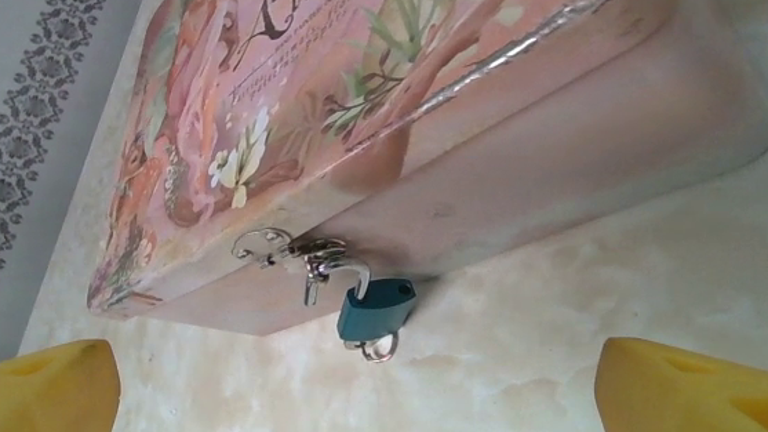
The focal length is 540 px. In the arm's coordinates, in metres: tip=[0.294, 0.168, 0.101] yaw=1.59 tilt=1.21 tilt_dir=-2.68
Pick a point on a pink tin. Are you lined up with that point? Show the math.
Pink tin: pixel (444, 48)
Where the gripper would land if lowered straight down: (607, 410)
Error right in the picture ≈ 0.024 m, after correcting for the viewing angle (in raw pixels, the point is left of the landing spot)
Error up in the picture ≈ 0.059 m
Picture right, in the arm's axes = (cos(yaw), sin(yaw)) = (cos(1.59), sin(1.59)) = (-0.019, 1.000)
Picture up, in the arm's axes = (-sin(yaw), cos(yaw)) = (-1.000, -0.019)
Move = error right × picture right + error up × picture up = 0.024 × (-0.019, 1.000) + 0.059 × (-1.000, -0.019) = (-0.059, 0.023) m
Target = tip + move = (0.294, 0.168) + (-0.059, 0.023) = (0.235, 0.191) m
Length of the move = √((-0.059)² + 0.023²) = 0.063 m
Lined up (within 0.02 m)? 0.063 ≥ 0.02, so no
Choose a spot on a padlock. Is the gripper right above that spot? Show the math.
Padlock: pixel (371, 318)
Where the gripper would land if lowered straight down: (607, 410)
Error right in the picture ≈ -0.064 m
Error up in the picture ≈ 0.034 m
Picture right, in the arm's axes = (cos(yaw), sin(yaw)) = (cos(1.59), sin(1.59)) = (-0.019, 1.000)
Picture up, in the arm's axes = (-sin(yaw), cos(yaw)) = (-1.000, -0.019)
Move = error right × picture right + error up × picture up = -0.064 × (-0.019, 1.000) + 0.034 × (-1.000, -0.019) = (-0.033, -0.065) m
Target = tip + move = (0.294, 0.168) + (-0.033, -0.065) = (0.261, 0.103) m
Length of the move = √((-0.033)² + (-0.065)²) = 0.073 m
Lined up (within 0.02 m)? 0.073 ≥ 0.02, so no
